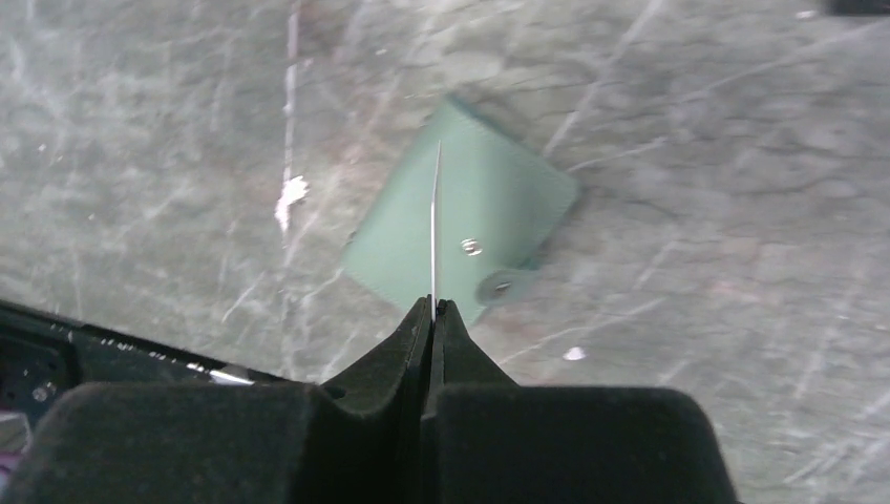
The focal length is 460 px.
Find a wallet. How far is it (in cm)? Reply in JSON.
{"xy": [508, 196], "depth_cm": 20.7}
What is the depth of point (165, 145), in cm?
24.5
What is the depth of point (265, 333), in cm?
28.3
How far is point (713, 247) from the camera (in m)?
0.217
